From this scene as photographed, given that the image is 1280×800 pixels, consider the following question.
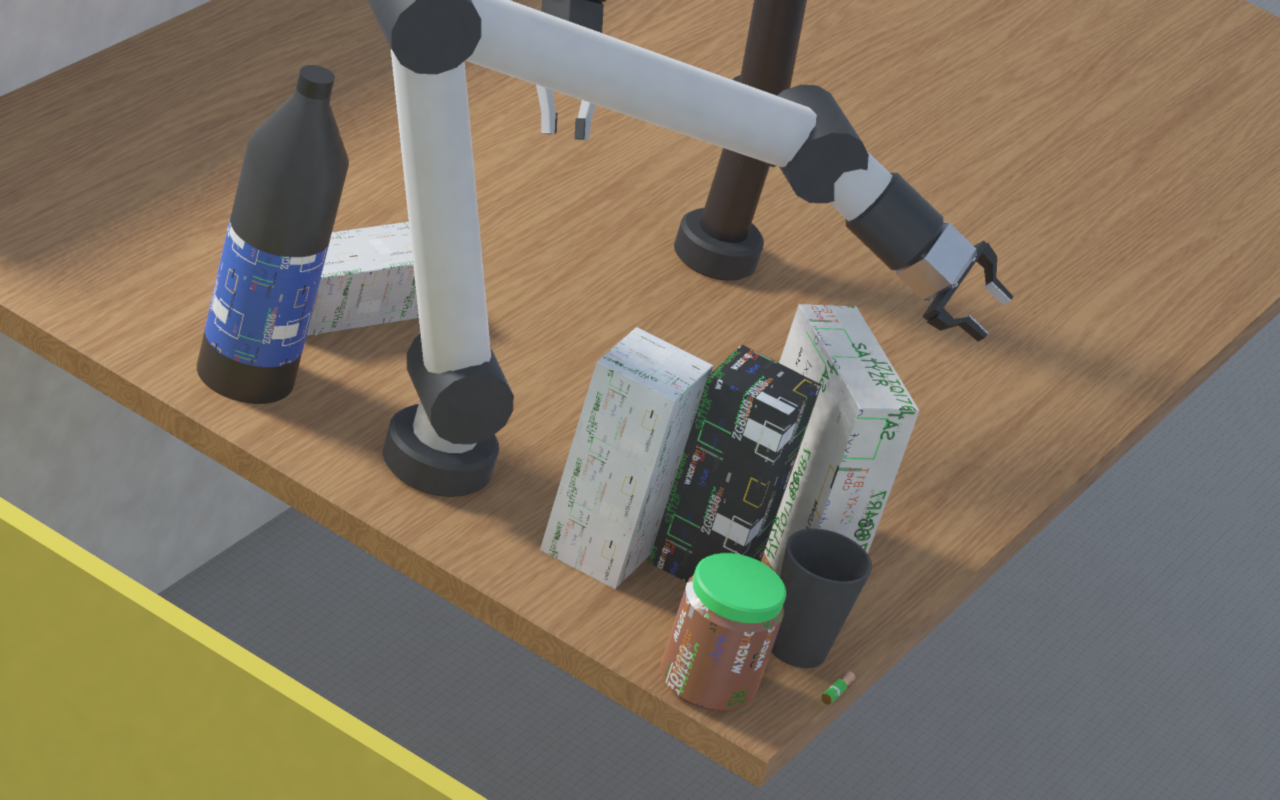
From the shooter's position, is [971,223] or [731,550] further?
[971,223]

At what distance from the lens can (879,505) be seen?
10.264 ft

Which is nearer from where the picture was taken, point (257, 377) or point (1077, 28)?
point (257, 377)

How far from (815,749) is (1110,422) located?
3.371 ft

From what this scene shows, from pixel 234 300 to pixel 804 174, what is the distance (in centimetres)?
51.2

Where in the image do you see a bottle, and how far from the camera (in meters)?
(275,247), 3.119 meters

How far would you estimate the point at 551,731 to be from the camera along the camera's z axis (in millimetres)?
4365

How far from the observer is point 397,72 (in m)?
2.934

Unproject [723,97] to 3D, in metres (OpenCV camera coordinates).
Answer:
(0.071, -0.259, 3.132)

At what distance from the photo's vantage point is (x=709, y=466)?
10.150 feet

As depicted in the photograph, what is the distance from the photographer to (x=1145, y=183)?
3.991m

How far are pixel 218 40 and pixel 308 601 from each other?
950mm

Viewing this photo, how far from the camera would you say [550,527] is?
10.244ft

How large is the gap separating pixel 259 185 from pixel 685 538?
470 mm

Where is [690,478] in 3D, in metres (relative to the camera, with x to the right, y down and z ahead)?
(0.043, 0.067, 3.107)

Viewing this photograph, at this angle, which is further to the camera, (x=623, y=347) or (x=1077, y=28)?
(x=1077, y=28)

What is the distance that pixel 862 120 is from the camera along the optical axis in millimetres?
3942

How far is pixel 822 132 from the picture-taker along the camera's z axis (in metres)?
3.210

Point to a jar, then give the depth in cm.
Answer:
(724, 632), 296.4 cm
